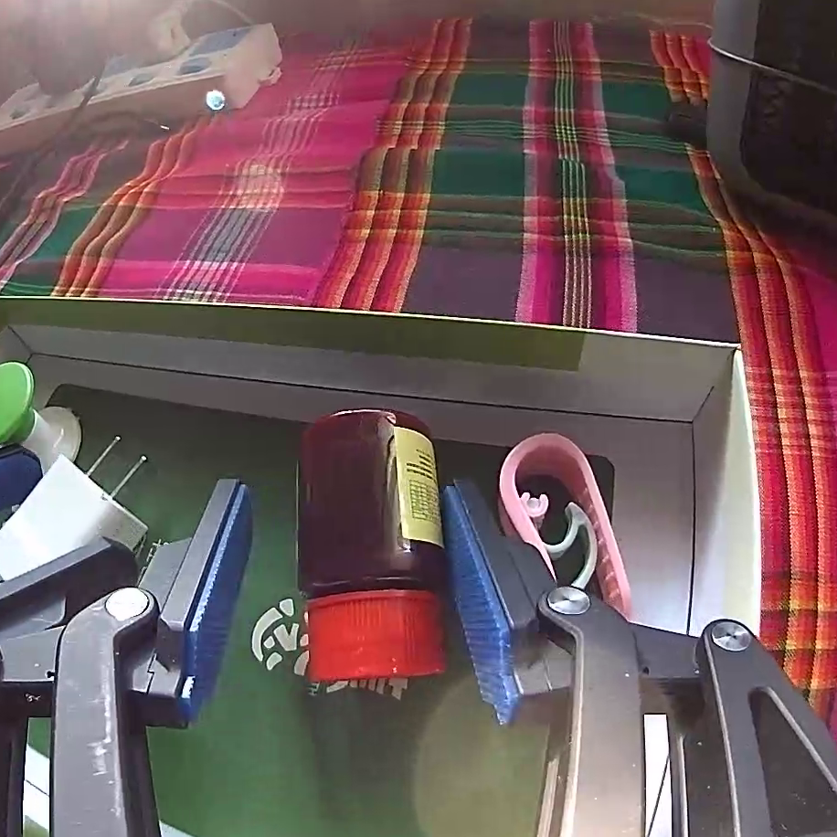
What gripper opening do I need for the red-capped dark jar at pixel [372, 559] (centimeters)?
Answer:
2.9cm
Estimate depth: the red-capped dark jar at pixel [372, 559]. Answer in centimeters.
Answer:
10.1cm
